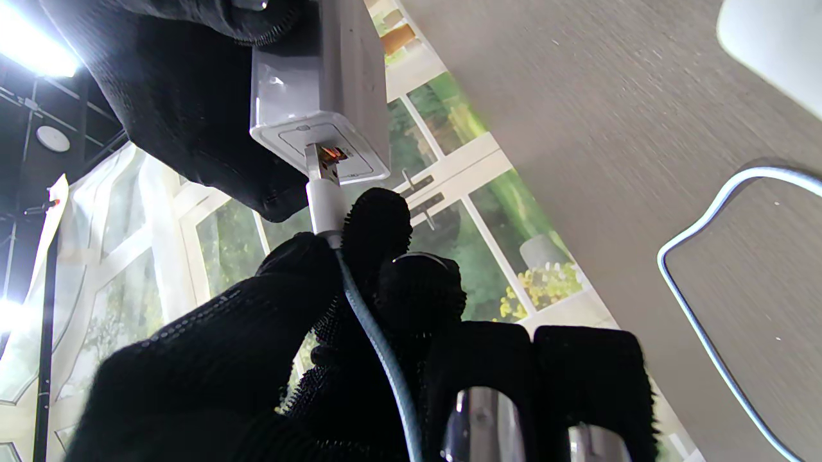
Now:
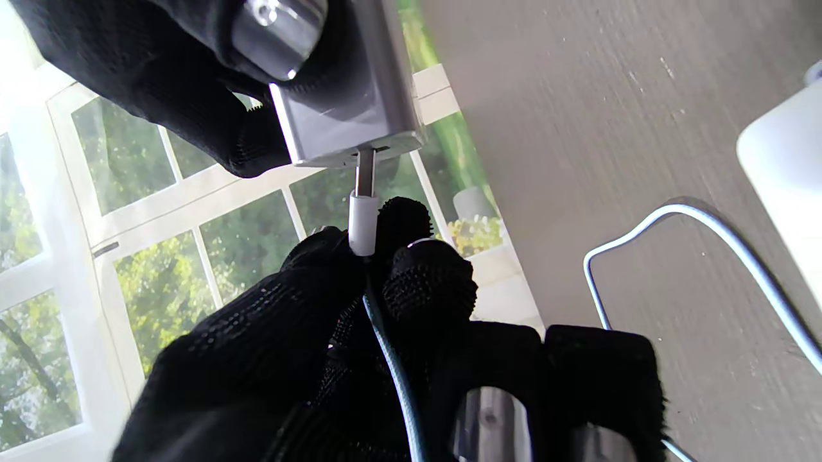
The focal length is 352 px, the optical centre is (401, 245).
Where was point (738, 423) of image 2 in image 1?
out of view
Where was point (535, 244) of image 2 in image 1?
[615, 276]
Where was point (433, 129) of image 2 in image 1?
[488, 188]
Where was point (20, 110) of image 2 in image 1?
[161, 229]
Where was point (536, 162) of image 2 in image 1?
[588, 184]
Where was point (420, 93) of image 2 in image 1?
[471, 159]
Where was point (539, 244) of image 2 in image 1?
[617, 274]
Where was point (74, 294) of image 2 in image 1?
hidden
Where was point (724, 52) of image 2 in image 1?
out of view
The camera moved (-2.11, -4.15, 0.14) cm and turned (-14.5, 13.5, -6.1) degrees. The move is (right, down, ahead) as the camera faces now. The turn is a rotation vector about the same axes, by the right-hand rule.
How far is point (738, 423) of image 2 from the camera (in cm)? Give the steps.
In image 1: out of view, so can't triangulate
Depth by eye ≈ 16.6 cm
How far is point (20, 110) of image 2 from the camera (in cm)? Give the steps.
In image 1: (161, 229)
Lens distortion: too large to triangulate
Depth by eye ≈ 55.6 cm
